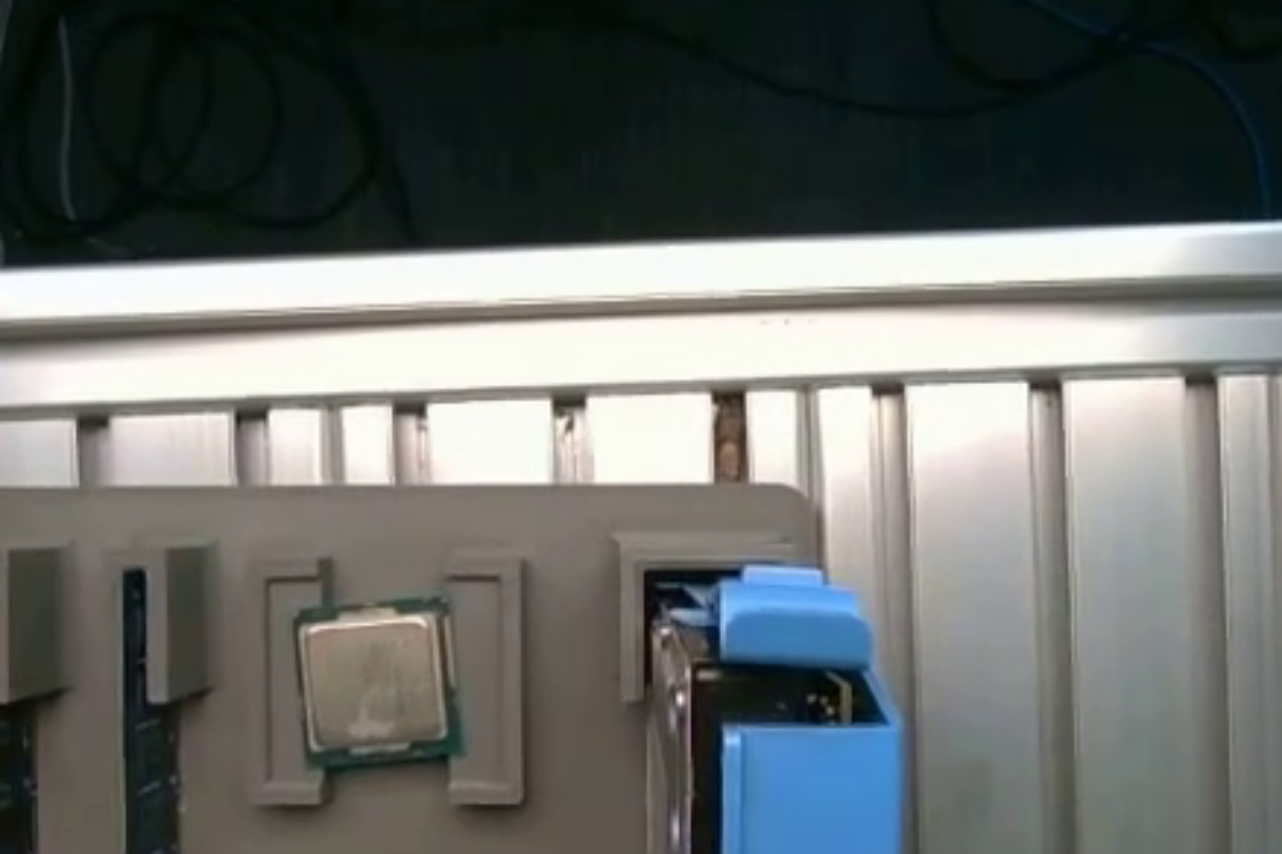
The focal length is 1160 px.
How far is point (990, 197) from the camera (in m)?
1.133
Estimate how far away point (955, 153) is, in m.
1.131
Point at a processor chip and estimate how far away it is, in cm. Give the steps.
Location: (379, 656)
Edges: (370, 603), (384, 760)
Size in pixels = √((384 − 370)² + (760 − 603)²) = 158 px
Actual size ≈ 3.7 cm
Distance = focal length × actual size / size in pixels = 1160 × 3.7 / 158 = 27.2 cm
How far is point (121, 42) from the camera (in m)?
1.119
